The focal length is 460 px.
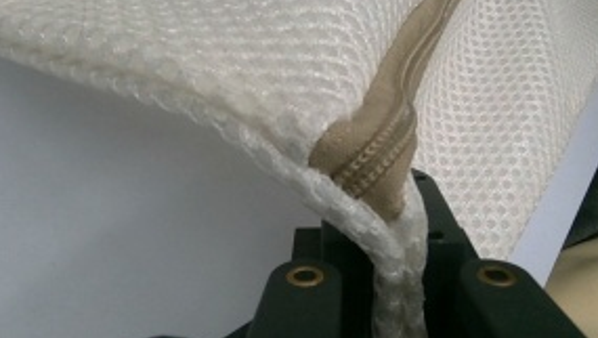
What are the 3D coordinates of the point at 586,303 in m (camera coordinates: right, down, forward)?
(0.134, 0.063, 0.201)

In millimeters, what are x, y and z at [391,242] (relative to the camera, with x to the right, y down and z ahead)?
(16, 12, 75)

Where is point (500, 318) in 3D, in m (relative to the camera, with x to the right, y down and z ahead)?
(0.027, 0.020, 0.058)

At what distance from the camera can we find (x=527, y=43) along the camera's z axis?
0.507 ft

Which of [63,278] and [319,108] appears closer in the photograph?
[319,108]

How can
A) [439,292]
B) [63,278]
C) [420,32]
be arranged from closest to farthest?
[439,292]
[63,278]
[420,32]

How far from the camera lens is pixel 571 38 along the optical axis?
173 millimetres

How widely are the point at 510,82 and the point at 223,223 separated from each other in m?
0.099

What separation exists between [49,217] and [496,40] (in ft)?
0.476

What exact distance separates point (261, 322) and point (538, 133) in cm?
10.5

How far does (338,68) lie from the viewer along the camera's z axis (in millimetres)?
84

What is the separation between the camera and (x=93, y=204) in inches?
4.31

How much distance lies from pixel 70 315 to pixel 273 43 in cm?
7.1

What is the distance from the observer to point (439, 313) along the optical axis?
0.076 meters

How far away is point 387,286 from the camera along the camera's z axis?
77mm

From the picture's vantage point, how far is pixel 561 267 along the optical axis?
0.760 ft

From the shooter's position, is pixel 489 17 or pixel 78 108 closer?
pixel 78 108

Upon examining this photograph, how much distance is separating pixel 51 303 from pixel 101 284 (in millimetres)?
10

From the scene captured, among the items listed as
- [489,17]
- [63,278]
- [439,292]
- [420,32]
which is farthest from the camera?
[489,17]

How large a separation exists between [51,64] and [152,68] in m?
0.022

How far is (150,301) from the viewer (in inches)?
4.10

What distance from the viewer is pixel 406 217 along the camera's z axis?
7.8cm

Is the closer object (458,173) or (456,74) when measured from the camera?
(458,173)
